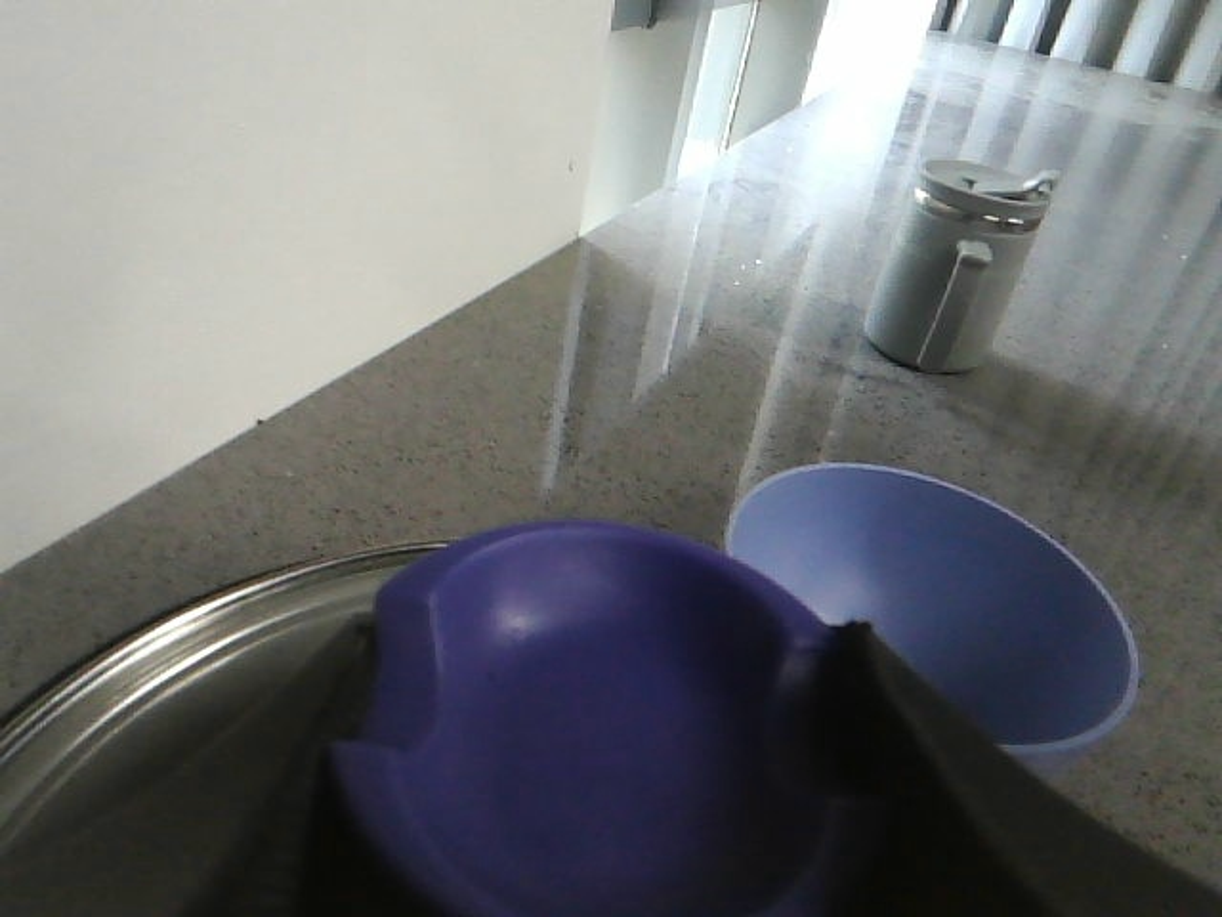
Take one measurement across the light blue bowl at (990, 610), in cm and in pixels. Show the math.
Real size ≈ 14.9 cm
Edge pixels: (785, 472), (1127, 713)
Size in the image = √((1127 − 785)² + (713 − 472)²) = 418 px
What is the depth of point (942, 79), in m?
1.63
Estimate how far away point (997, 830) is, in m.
0.08
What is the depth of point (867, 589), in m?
0.42
